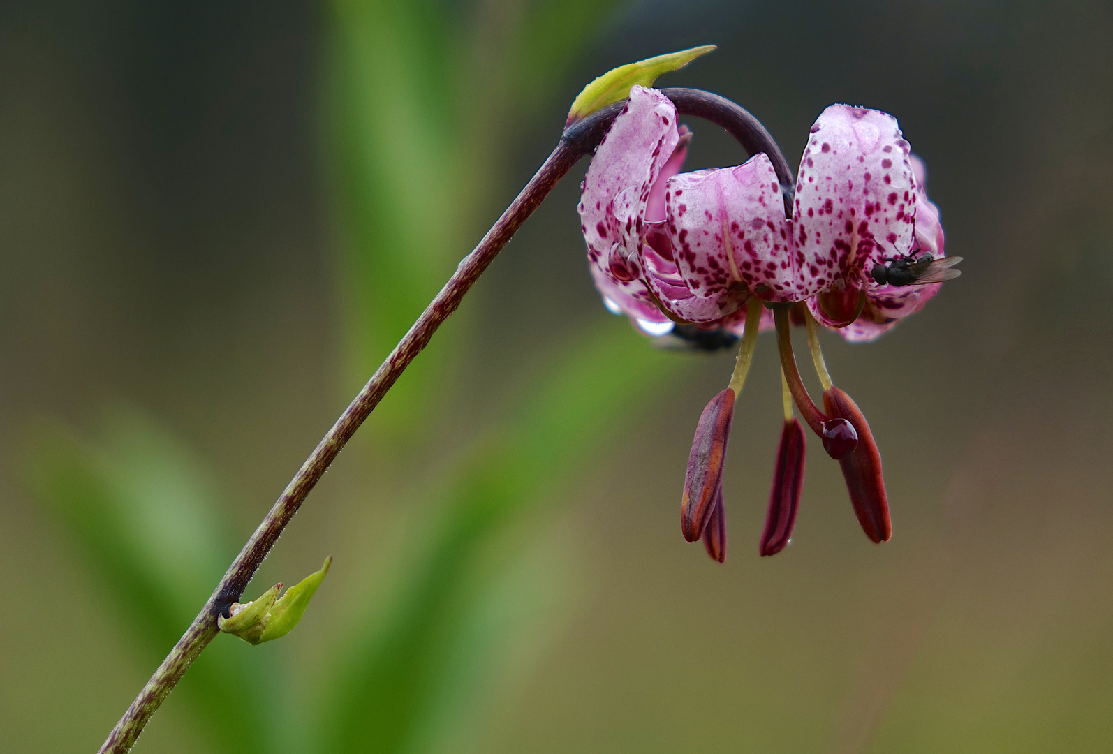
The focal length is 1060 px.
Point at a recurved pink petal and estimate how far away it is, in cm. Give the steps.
Location: (625, 172)
Edges: (594, 257), (657, 90)
Size in pixels = sqrt((657 - 594)**2 + (257 - 90)**2) = 178 px
True size ~ 1.7 cm
Distance = focal length * true size / size in pixels = 1060 * 1.7 / 178 = 10.1 cm
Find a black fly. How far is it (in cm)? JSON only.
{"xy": [915, 269], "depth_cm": 9.9}
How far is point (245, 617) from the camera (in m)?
0.092
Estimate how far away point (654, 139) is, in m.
0.099
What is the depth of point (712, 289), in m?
0.108
